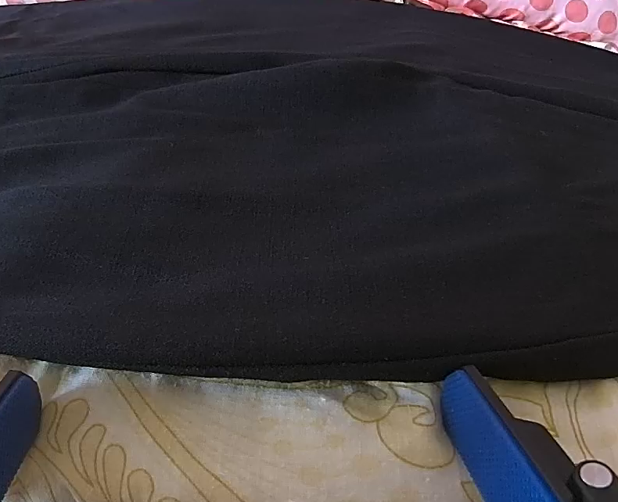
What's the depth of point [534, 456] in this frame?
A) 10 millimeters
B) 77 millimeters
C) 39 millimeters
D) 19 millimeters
B)
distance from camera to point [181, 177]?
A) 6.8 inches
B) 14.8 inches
A)
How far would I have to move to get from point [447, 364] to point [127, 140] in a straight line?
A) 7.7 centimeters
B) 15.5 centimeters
B)
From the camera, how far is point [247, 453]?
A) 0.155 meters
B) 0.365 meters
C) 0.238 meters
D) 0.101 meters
D)
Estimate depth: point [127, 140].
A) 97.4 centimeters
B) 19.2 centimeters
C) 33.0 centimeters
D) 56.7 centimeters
B)
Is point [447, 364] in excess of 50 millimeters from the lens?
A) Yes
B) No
A)
